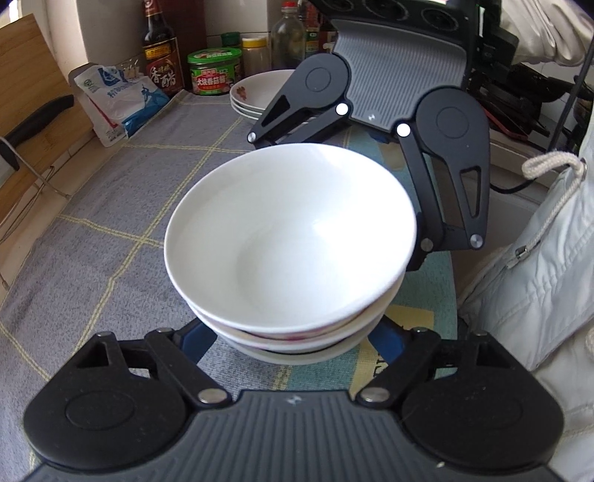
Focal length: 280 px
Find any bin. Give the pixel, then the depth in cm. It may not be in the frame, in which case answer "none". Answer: none
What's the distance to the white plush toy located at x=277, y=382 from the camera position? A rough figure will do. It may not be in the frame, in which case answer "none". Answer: none
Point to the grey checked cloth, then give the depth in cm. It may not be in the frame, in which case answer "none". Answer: x=111, y=223, 24 centimeters
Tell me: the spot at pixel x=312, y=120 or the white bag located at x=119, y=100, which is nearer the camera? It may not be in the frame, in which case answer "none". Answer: The spot at pixel x=312, y=120
